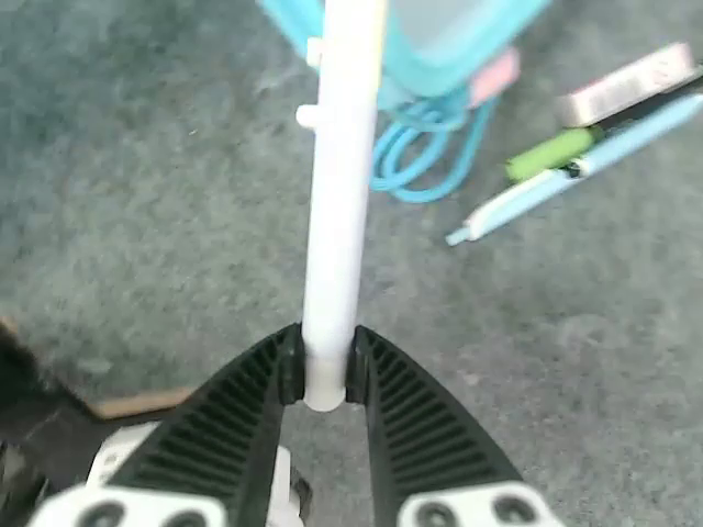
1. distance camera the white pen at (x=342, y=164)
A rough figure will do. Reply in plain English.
The camera sees the white pen at (x=342, y=164) at a depth of 4 in.
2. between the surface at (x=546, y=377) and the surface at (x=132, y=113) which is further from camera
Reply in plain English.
Between the surface at (x=546, y=377) and the surface at (x=132, y=113), the object deeper in the scene is the surface at (x=546, y=377).
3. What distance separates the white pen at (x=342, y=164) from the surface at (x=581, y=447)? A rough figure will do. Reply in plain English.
The actual distance between the white pen at (x=342, y=164) and the surface at (x=581, y=447) is close to 9 in.
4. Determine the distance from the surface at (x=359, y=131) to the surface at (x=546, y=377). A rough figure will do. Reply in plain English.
Measured point to point, the surface at (x=359, y=131) and the surface at (x=546, y=377) are 8 in apart.
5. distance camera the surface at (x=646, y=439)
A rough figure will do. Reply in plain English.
Relative to the camera, the surface at (x=646, y=439) sits at a depth of 11 in.
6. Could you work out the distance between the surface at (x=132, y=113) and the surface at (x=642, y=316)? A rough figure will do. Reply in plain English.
The Euclidean distance from the surface at (x=132, y=113) to the surface at (x=642, y=316) measures 11 in.
